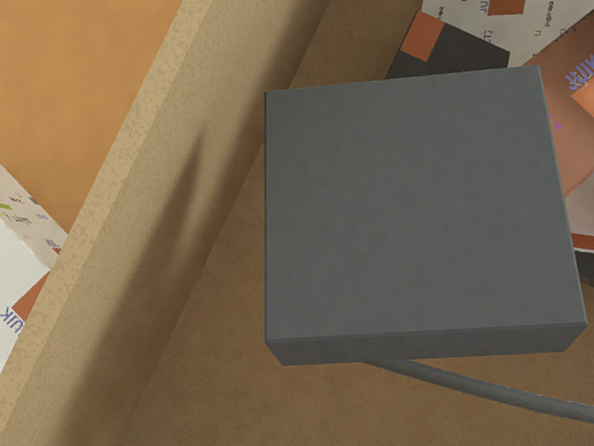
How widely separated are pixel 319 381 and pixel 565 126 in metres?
0.198

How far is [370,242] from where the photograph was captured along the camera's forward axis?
0.626 ft

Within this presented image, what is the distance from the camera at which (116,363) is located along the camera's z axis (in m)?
0.266

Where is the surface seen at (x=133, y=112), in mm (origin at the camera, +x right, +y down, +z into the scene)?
(-39, -26, 170)

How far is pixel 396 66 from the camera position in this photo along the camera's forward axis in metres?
0.349

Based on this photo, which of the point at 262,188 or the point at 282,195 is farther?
the point at 262,188

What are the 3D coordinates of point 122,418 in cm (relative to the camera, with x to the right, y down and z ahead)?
(-8.6, 9.6, 34.6)

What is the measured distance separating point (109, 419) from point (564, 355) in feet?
0.782

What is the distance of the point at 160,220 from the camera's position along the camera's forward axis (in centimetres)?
22.7

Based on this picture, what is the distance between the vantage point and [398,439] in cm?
37.8

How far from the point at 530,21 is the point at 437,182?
18.7 cm

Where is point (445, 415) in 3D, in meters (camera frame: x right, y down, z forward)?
(0.080, 0.104, 0.379)

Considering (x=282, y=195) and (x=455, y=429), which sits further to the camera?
(x=455, y=429)

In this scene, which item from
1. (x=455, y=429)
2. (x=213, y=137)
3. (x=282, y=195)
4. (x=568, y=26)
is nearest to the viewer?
(x=282, y=195)

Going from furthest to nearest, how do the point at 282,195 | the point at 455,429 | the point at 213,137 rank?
the point at 455,429 > the point at 213,137 > the point at 282,195

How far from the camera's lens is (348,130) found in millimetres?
205

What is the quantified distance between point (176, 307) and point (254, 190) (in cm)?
7.8

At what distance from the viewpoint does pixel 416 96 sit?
20.6 centimetres

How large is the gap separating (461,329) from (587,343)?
0.777 feet

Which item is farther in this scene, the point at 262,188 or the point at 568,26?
the point at 262,188

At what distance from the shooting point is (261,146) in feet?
1.273

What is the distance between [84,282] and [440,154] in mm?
102

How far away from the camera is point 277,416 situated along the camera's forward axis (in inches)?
14.93
